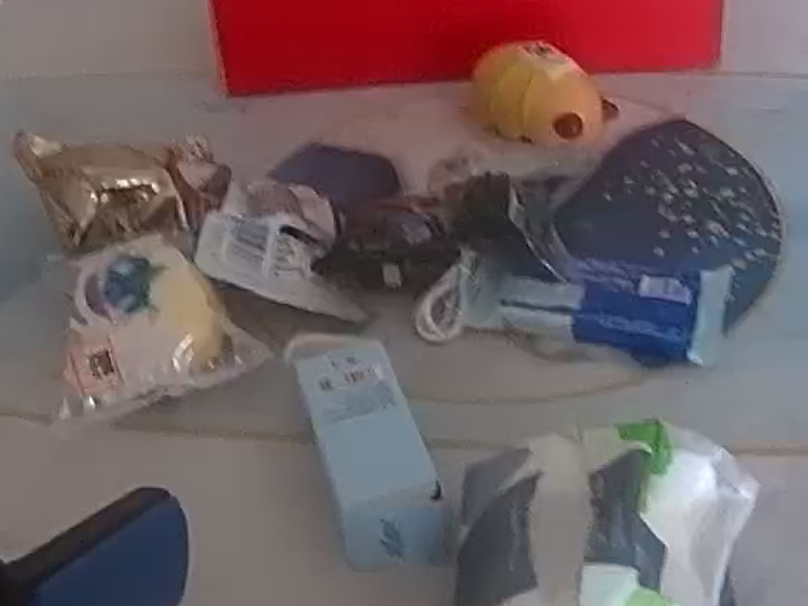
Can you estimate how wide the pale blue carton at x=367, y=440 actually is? 31 mm.
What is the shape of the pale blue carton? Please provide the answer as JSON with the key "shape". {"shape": "rectangular box"}
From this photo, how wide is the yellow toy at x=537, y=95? 48 mm.
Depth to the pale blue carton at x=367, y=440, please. 317 mm.
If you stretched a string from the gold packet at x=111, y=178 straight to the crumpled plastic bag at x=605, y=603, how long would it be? 290 mm.
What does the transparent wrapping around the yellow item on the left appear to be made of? Clear plastic film
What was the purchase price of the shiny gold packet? The price of the gold packet cannot be determined from the photo.
